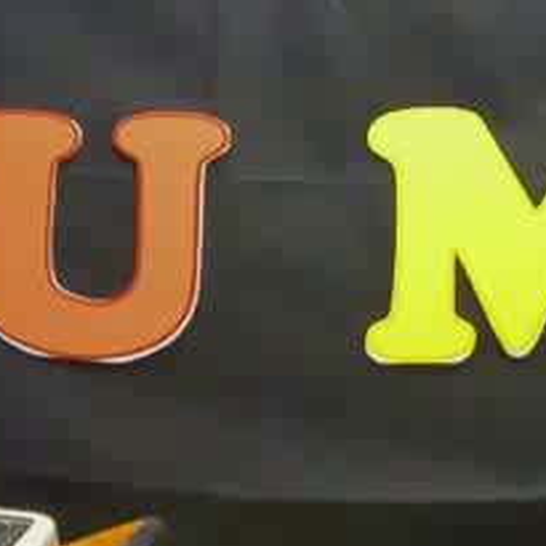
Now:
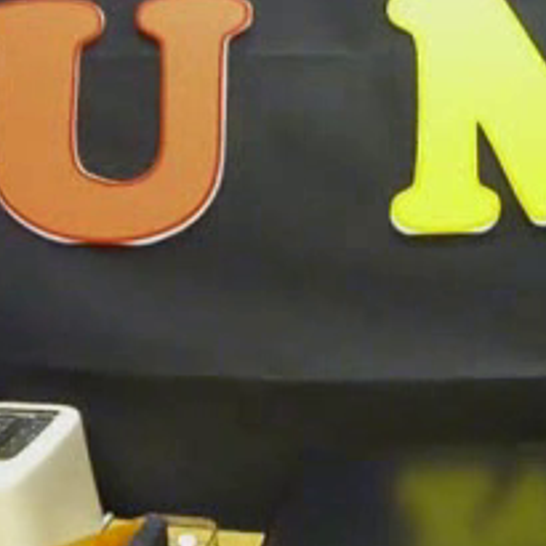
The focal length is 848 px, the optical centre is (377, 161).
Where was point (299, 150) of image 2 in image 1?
[275, 276]
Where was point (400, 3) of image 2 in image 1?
[382, 131]
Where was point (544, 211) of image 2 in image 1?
[520, 343]
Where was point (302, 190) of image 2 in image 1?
[277, 315]
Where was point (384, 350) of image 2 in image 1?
[355, 475]
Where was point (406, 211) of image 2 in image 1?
[381, 341]
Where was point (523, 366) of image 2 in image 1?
[492, 492]
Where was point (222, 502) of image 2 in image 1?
out of view
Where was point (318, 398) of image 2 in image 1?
[288, 518]
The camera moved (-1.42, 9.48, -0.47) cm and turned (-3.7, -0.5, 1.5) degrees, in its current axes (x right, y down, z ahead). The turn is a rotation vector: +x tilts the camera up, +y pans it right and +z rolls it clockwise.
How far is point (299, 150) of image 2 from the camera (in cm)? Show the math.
Same point in image 1: (275, 276)
Lens distortion: too large to triangulate
Estimated depth ≈ 87.8 cm
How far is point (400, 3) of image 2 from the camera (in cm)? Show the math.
Same point in image 1: (382, 131)
Lens distortion: too large to triangulate
Estimated depth ≈ 88.9 cm
